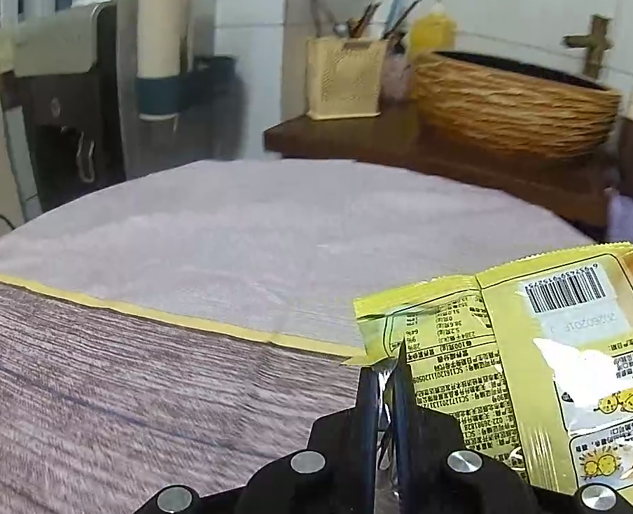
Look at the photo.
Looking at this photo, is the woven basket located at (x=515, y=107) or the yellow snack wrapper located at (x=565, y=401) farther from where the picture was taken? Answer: the woven basket
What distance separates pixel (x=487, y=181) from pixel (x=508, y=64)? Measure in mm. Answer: approximately 380 mm
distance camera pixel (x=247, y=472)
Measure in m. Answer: approximately 0.206 m
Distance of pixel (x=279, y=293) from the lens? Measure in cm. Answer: approximately 33.2 cm
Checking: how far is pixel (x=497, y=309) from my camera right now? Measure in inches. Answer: approximately 5.0 in
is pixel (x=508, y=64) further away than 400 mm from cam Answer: yes
